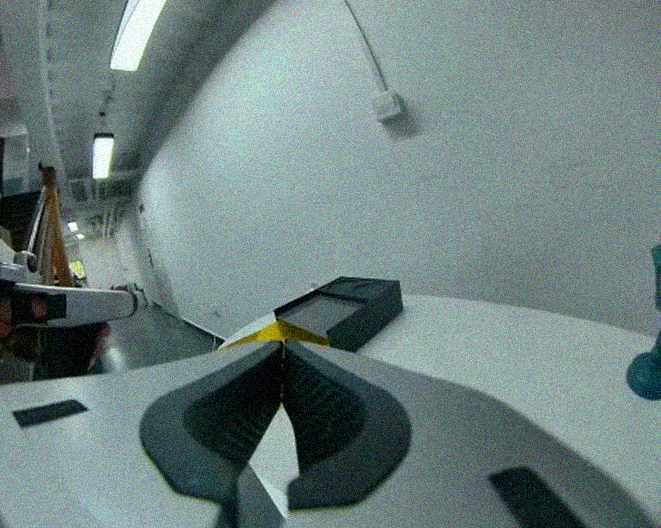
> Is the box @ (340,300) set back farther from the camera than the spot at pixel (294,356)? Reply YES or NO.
YES
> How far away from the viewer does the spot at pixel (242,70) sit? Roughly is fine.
0.91 metres
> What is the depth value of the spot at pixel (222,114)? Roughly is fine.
1.11 metres
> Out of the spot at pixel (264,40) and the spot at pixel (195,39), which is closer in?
The spot at pixel (264,40)
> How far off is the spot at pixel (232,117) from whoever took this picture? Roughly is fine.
1.07 metres
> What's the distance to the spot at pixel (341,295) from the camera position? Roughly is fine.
0.58 metres
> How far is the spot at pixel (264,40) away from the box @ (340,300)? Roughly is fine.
1.31 metres
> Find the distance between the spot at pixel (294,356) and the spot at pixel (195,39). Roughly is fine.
2.20 metres
